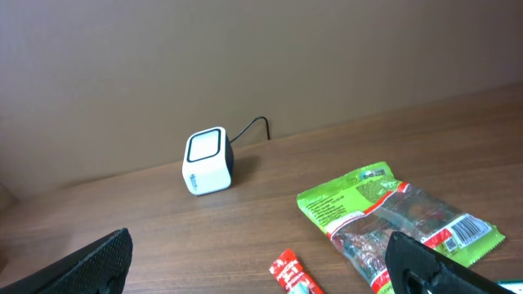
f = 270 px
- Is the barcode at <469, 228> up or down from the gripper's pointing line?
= down
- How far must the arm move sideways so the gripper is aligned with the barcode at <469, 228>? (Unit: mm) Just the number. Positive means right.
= 203
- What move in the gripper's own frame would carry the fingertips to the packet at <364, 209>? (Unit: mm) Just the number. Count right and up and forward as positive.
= (123, -126, 182)
